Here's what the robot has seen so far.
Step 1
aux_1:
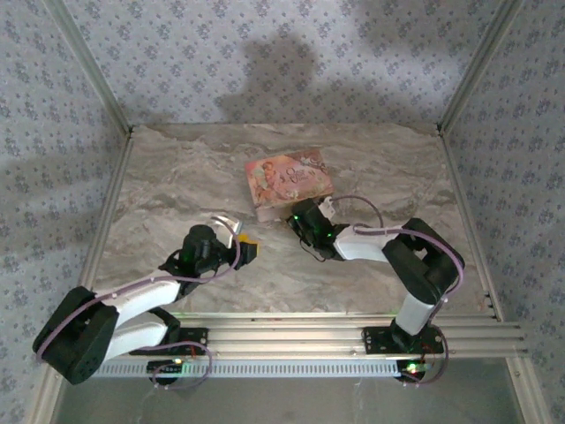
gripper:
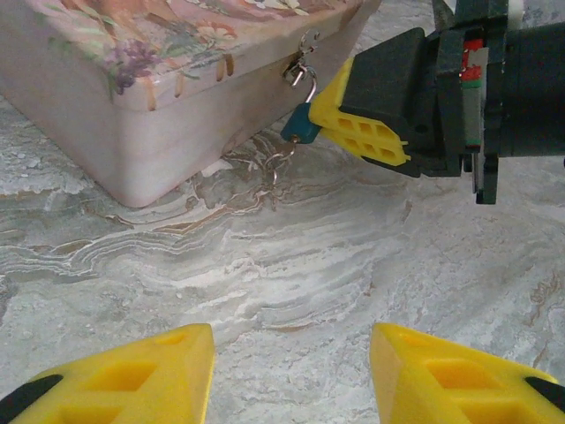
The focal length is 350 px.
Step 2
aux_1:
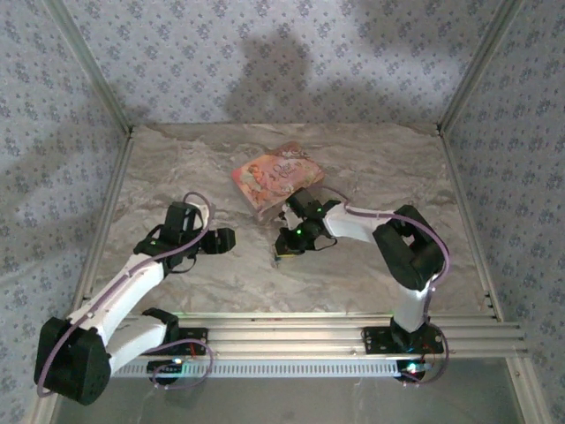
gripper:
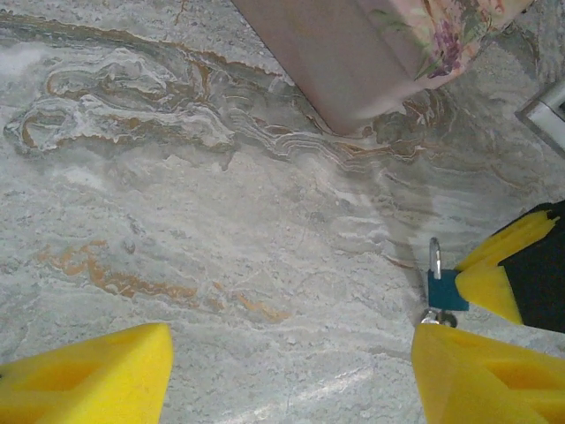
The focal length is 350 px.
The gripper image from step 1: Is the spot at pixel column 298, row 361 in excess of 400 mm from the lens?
no
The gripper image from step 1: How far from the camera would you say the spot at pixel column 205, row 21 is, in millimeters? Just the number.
156
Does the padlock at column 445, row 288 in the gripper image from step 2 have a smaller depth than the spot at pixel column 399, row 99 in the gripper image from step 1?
no
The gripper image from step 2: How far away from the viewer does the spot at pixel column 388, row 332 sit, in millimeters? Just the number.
218
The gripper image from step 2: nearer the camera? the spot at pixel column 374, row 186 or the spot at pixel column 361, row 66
spot at pixel column 361, row 66
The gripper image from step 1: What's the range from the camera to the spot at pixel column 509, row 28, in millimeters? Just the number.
128
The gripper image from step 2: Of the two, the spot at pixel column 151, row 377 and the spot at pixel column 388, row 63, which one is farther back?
spot at pixel column 388, row 63
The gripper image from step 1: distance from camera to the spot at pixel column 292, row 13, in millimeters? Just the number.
183
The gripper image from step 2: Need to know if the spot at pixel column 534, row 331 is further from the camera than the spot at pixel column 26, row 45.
yes
